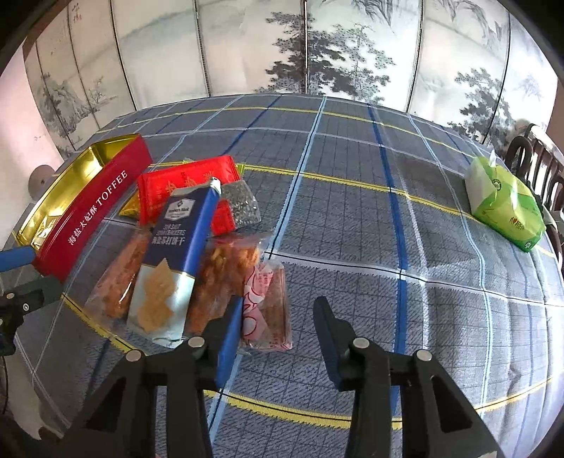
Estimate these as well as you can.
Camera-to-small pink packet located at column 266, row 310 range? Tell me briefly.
Approximately 10.9 cm.
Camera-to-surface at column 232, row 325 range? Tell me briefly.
Approximately 8.6 cm.
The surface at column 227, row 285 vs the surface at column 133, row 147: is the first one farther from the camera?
No
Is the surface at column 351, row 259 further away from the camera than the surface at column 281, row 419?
Yes
